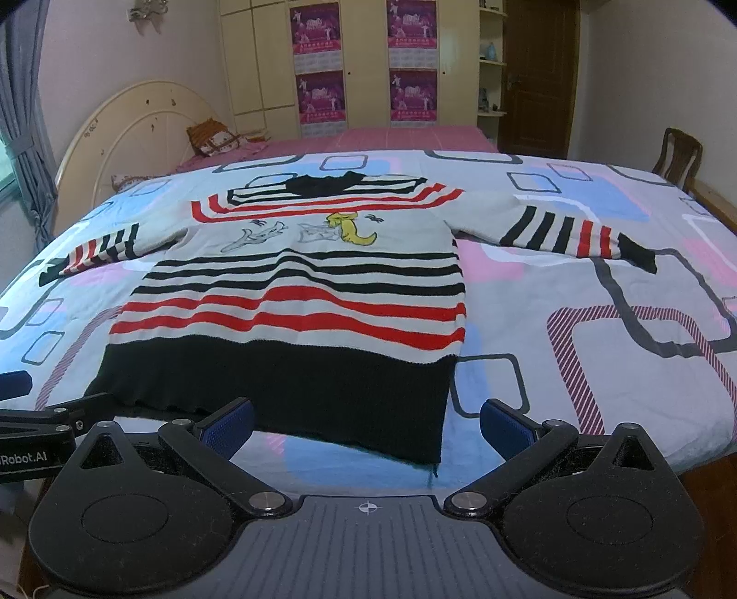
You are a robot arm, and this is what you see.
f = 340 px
From this vantage point, how far off is the small striped sweater at (300, 295)? I need it in centimeters. Roughly is fine.
Answer:
The camera is 35 centimetres from the small striped sweater at (300, 295).
Order the spot at (76, 230) and the spot at (111, 290) by distance to the camera: which is closest?
Answer:
Closer: the spot at (111, 290)
I'd like to know the distance between the small striped sweater at (300, 295) and the spot at (198, 477). I need it in centimeters. Roughly is fine.
Answer:
30 centimetres or so.
Which of the spot at (484, 395) and the spot at (198, 477) is the camera farther from?
Answer:
The spot at (484, 395) is more distant.
Say how far the spot at (412, 460) is from the spot at (457, 68). I need it in centimeters. Roughly is fine.
Answer:
roughly 297 centimetres
What's the camera depth reading for the spot at (457, 68)? I need it in centimeters. Roughly is fine.
Answer:
Approximately 218 centimetres.
